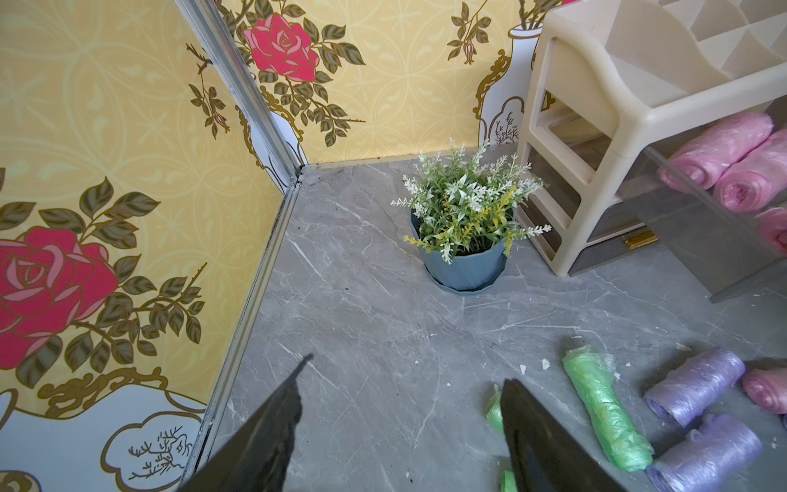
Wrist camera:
In this photo, is the pink roll at x=717, y=144 on the left or the right side of the gripper? Format: JSON Answer: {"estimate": "right"}
hand right of the beige organizer at x=654, y=67? Format: JSON Answer: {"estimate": false}
On the screen, which way vertically is the stored lilac roll at x=692, y=386 from the potted plant at x=463, y=202? Up or down? Format: JSON Answer: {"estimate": "down"}
From the camera's view, is my hand to the right of the stored lilac roll at x=692, y=386? Format: JSON Answer: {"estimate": false}
Given that the beige organizer at x=654, y=67 won't move, must the potted plant at x=463, y=202 go left or right to reach it? Format: JSON Answer: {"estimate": "right"}
Is it true that advancing the gripper 50 mm would make its fingertips undershoot the stored lilac roll at x=692, y=386? Format: JSON Answer: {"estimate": true}
In the image, should the pink roll at x=717, y=144 move up or down to reach the beige organizer at x=654, y=67? Format: JSON Answer: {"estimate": "up"}
